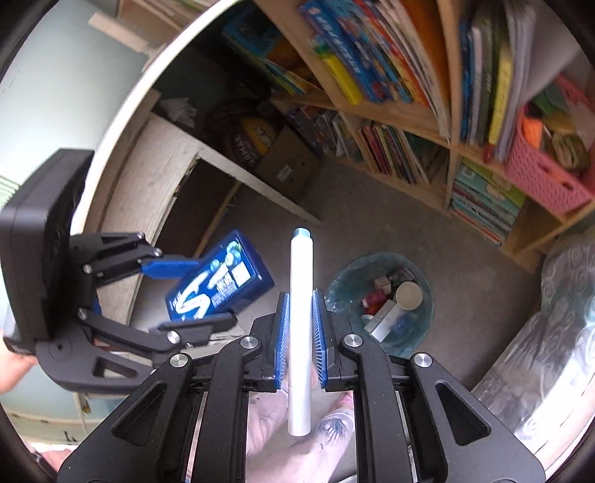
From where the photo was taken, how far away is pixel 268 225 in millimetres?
974

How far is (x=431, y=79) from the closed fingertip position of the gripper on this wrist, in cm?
34.8

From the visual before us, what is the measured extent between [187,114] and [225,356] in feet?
1.791

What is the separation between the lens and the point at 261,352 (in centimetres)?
7.5

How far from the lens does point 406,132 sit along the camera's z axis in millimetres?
519

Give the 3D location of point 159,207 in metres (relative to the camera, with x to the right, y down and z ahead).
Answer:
(-0.254, -0.062, 0.353)

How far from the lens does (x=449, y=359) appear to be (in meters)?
0.533

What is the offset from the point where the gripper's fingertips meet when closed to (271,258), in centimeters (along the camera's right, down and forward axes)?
(-12.0, 3.1, 80.1)

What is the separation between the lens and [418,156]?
583mm

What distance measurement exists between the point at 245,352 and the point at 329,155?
88.0cm

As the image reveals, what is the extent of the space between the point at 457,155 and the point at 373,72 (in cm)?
24.5

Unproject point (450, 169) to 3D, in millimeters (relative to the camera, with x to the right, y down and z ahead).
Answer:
(342, -165, 419)

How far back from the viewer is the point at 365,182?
815 mm

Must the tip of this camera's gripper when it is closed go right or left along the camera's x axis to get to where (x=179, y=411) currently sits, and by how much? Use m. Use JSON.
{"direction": "left", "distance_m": 0.036}

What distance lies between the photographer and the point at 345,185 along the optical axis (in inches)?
33.55

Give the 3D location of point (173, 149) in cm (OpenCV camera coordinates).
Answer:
(-21.8, -16.0, 32.4)

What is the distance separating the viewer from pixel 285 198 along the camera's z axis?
0.669m

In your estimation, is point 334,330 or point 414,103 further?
point 414,103

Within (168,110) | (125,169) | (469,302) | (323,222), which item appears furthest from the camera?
(323,222)

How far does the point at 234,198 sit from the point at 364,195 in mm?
638

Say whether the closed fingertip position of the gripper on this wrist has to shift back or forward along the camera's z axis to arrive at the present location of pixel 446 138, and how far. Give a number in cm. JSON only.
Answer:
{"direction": "forward", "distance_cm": 21.4}

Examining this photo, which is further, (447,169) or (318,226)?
(318,226)

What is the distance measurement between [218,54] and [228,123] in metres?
0.274

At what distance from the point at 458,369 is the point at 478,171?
58.8cm

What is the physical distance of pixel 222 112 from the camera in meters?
0.774

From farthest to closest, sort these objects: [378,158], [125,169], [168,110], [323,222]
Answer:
1. [323,222]
2. [378,158]
3. [168,110]
4. [125,169]

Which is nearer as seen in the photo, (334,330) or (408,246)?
(334,330)
